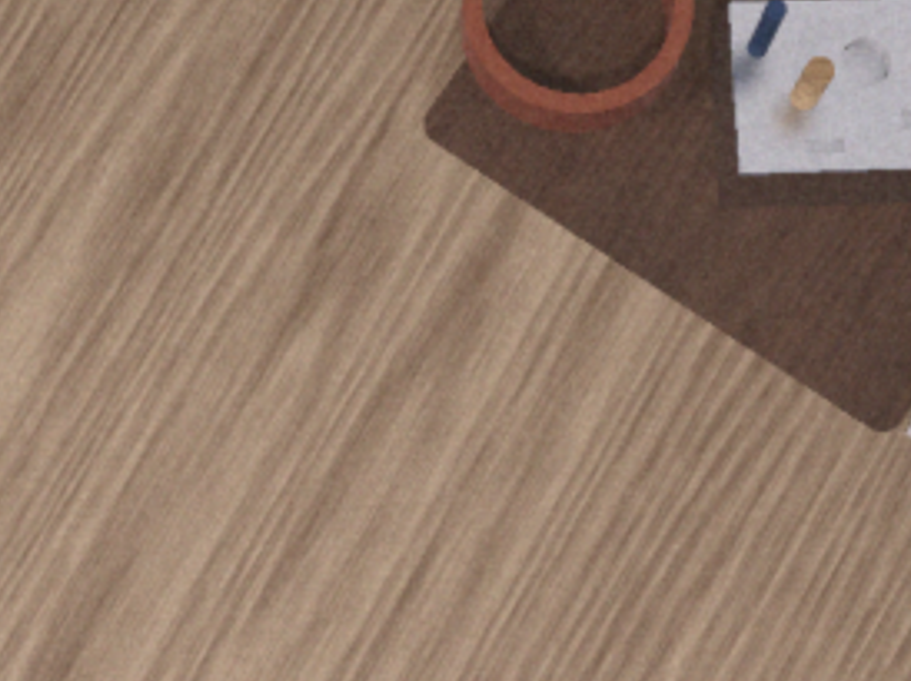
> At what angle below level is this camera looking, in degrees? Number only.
77
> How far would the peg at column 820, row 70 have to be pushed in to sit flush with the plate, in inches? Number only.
1.1
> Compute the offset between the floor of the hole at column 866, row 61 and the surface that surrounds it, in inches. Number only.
0.3
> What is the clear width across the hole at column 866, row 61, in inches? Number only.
0.8
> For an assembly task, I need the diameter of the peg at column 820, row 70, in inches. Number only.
0.4
